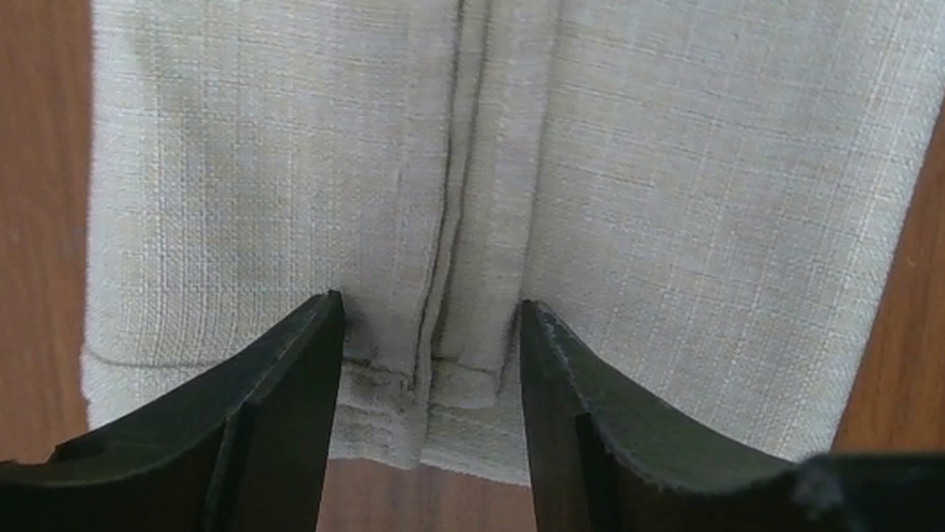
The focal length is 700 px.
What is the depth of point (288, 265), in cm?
15.2
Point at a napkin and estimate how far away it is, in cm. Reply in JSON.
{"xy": [333, 36], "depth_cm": 14.1}
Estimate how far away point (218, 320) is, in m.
0.153
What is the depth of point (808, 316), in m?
0.149
